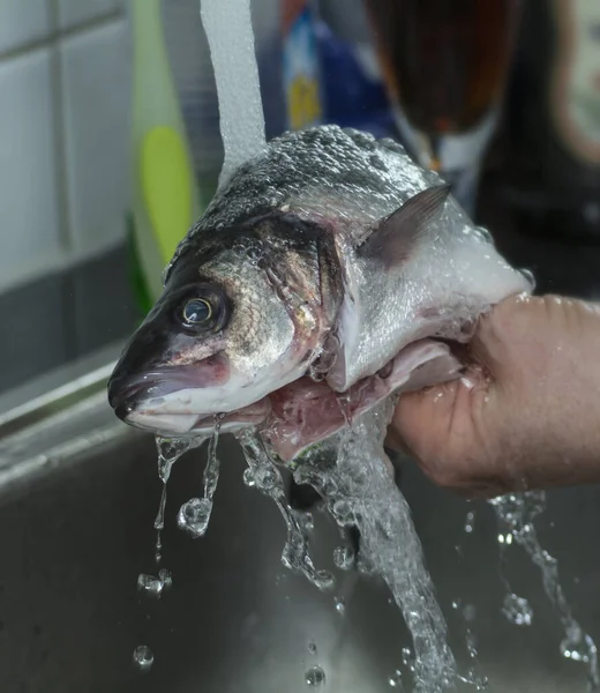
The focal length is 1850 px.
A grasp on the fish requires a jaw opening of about 0.102 m.
